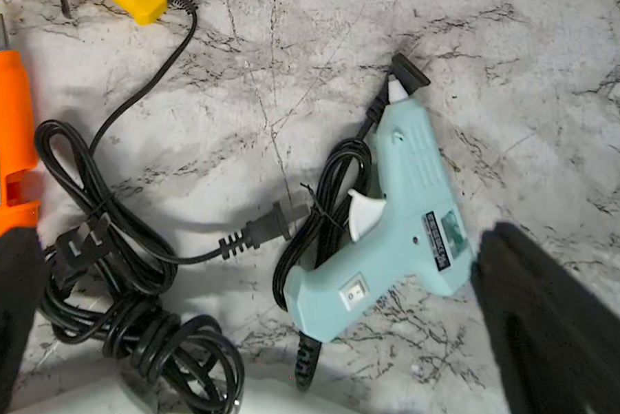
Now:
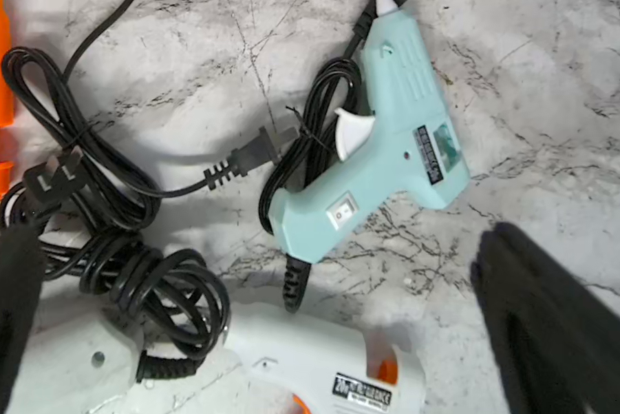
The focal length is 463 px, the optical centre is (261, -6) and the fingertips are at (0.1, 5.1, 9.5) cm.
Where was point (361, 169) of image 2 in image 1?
[373, 251]
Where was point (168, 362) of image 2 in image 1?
out of view
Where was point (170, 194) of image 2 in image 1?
[187, 261]
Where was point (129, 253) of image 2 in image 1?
[150, 319]
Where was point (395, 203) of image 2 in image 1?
[404, 287]
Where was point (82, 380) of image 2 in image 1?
out of view
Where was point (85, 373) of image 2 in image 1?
out of view
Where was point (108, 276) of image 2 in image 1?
[129, 341]
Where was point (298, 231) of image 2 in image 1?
[312, 308]
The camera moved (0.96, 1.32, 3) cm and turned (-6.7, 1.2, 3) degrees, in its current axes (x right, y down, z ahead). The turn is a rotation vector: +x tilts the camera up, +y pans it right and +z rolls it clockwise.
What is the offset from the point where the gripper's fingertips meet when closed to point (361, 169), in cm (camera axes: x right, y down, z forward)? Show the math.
In image 1: (373, 251)
Lens distortion: small
Without the rotation = (373, 251) rotated by (6.7, -1.2, -3) degrees = (368, 178)
Disparity in y = 178 - 169 = 9 px, too small to triangulate
Depth ≈ 23.8 cm
Right of the camera ≈ 5.2 cm
Down from the camera ≈ 8.4 cm
From the fingertips = (right, down, depth) - fingertips = (5.2, 8.4, 23.8) - (0.1, 5.1, 9.5) = (5.1, 3.3, 14.3) cm
Between the fingers? no
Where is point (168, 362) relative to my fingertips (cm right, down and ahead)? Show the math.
In image 1: out of view, so can't triangulate
Depth ≈ 22.9 cm
Right of the camera ≈ -4.6 cm
Down from the camera ≈ 17.0 cm
From the fingertips = (right, down, depth) - fingertips = (-4.6, 17.0, 22.9) - (0.1, 5.1, 9.5) = (-4.7, 11.9, 13.4) cm
Between the fingers? no
